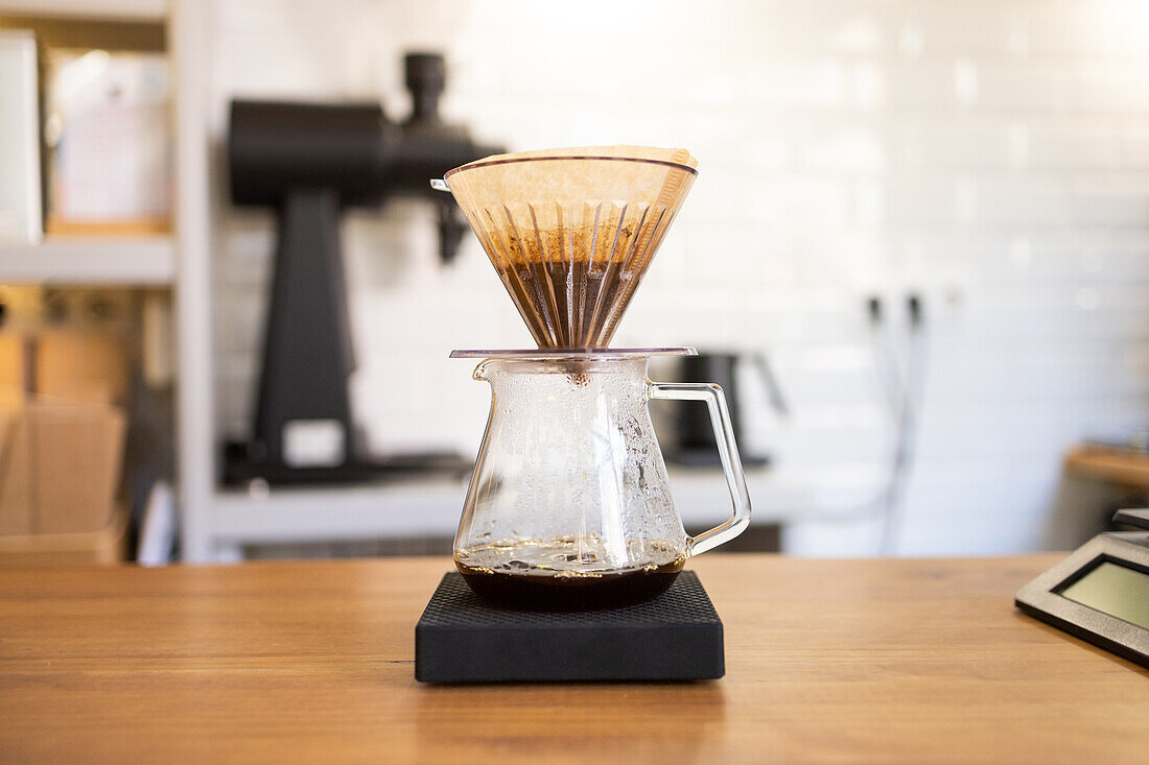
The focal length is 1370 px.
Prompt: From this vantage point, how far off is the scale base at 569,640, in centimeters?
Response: The scale base at 569,640 sits about 71.3cm away.

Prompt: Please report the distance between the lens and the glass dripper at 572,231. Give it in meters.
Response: Looks like 0.751m.

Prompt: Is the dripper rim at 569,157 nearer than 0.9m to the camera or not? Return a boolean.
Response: true

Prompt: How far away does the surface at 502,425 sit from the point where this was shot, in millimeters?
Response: I'd say 769mm.

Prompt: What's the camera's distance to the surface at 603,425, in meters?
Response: About 0.752m from the camera.

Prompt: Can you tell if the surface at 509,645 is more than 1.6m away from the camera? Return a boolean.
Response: false

